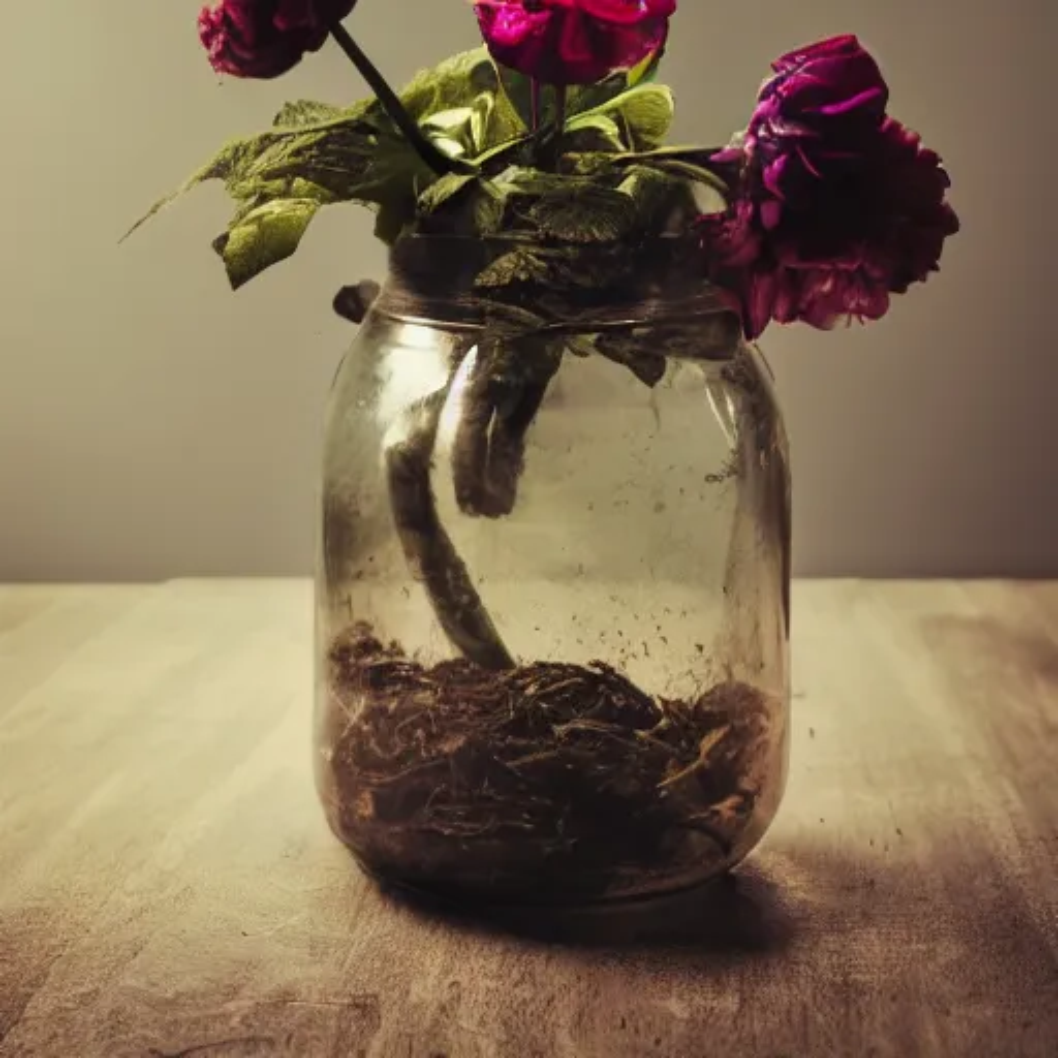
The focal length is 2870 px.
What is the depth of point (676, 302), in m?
0.722
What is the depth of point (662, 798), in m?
0.735
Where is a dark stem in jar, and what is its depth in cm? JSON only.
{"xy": [434, 536], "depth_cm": 74.7}
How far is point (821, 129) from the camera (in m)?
0.682
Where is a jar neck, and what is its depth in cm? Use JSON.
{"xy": [548, 282], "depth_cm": 70.5}
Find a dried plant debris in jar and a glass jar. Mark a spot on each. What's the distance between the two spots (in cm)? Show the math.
Dried plant debris in jar: at (536, 773), depth ≈ 73.0 cm
Glass jar: at (552, 585), depth ≈ 74.5 cm
Offset in the image plane ≈ 4.8 cm
Depth offset = 74.5 − 73.0 = 1.5 cm
Straight-line distance = √(offset in the image plane² + depth offset²) = √(4.8² + 1.5²) = 5.0 cm
